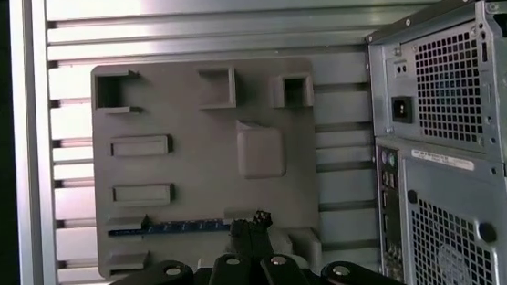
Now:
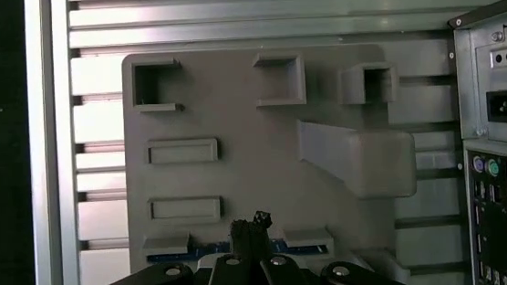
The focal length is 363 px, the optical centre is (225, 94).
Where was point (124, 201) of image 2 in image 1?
[92, 188]
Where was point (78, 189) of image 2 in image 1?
[55, 178]
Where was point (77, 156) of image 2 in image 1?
[54, 151]
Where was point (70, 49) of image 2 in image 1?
[48, 61]
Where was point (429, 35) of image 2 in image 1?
[353, 48]
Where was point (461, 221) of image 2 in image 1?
[375, 205]
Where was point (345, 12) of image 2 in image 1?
[278, 29]
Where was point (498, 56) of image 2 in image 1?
[398, 67]
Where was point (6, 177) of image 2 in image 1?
[3, 174]
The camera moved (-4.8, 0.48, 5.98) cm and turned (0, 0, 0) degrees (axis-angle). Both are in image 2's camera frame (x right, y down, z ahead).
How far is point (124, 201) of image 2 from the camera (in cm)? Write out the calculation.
In image 1: (92, 188)
Lens distortion: small
Without the rotation = (92, 188) rotated by (0, 0, 0) degrees = (92, 188)
Disparity in x = 92 - 124 = -32 px
Pixels from centre = 92 - 225 = -133 px
Depth = (focal length · move right - pixels from centre · move ahead) / disparity = (363 · (-4.8) - (-133) · 5.98) / (-32) = (-1742.4 - (-795.34)) / (-32) = -947.06 / (-32) = 29.6 cm
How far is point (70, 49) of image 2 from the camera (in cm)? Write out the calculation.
In image 1: (48, 61)
Lens distortion: small
Without the rotation = (48, 61) rotated by (0, 0, 0) degrees = (48, 61)
Disparity in x = 48 - 70 = -22 px
Pixels from centre = 48 - 225 = -177 px
Depth = (focal length · move right - pixels from centre · move ahead) / disparity = (363 · (-4.8) - (-177) · 5.98) / (-22) = (-1742.4 - (-1058.46)) / (-22) = -683.94 / (-22) = 31.1 cm
